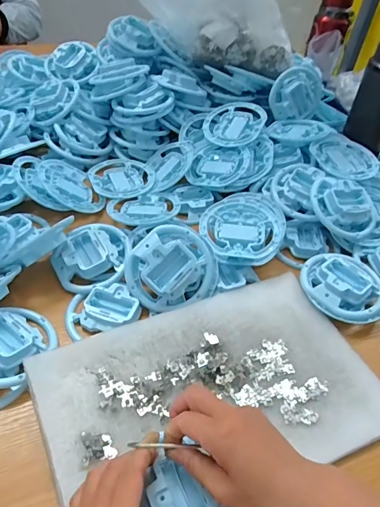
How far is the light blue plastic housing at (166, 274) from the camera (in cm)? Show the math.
Edge pixels: (124, 268), (218, 268)
Actual span ≈ 11.3 cm
Apparent span = 218 − 124 = 94 px
Focal length ≈ 390 px
Distance from the camera = focal length × actual span / apparent span = 390 × 11.3 / 94 = 46.9 cm
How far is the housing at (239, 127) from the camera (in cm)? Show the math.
Edge pixels: (202, 124), (265, 124)
Actual span ≈ 10.6 cm
Apparent span = 265 − 202 = 63 px
Distance from the camera = focal length × actual span / apparent span = 390 × 10.6 / 63 = 65.6 cm
